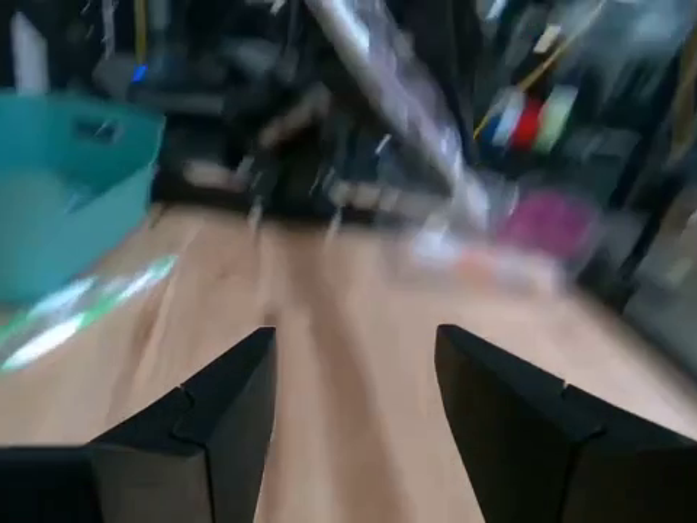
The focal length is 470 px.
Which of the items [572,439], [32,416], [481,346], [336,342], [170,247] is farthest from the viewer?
[170,247]

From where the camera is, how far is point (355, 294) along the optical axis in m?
0.50

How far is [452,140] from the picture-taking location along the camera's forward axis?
22.2 centimetres

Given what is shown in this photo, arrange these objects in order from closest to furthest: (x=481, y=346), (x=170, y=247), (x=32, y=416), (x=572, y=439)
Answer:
(x=572, y=439) → (x=481, y=346) → (x=32, y=416) → (x=170, y=247)

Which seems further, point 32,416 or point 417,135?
point 32,416

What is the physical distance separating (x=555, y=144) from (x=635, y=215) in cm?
210.4

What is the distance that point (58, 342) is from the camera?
337 mm

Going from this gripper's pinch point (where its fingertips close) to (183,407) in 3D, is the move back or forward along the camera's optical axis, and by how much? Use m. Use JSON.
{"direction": "back", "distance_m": 0.044}

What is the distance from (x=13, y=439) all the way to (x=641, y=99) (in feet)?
13.89

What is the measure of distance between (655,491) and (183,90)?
1.07 meters

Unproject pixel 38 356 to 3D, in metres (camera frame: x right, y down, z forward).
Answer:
(-0.223, 0.068, 0.322)

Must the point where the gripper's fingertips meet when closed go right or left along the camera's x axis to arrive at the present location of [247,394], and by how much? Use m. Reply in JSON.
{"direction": "left", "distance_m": 0.020}

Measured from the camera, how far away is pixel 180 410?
64 millimetres

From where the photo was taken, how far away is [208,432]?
5.9cm

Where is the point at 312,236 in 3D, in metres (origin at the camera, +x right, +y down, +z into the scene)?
(-0.047, -0.033, 0.615)

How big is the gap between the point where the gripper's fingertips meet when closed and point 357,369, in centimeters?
28.9

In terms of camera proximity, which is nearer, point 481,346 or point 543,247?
point 481,346

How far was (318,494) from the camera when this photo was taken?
10.90 inches

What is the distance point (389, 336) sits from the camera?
444 millimetres

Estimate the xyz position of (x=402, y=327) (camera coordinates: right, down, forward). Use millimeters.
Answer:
(52, 64, 462)

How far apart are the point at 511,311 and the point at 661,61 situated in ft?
12.69

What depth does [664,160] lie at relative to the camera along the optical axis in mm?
3272

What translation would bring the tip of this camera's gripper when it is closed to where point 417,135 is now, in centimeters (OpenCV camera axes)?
(2.7, -7.6, 10.7)

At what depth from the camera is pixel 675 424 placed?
0.41m

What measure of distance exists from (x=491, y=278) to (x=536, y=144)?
195.4 centimetres

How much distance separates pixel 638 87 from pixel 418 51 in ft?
13.30

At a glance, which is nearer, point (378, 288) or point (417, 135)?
point (417, 135)
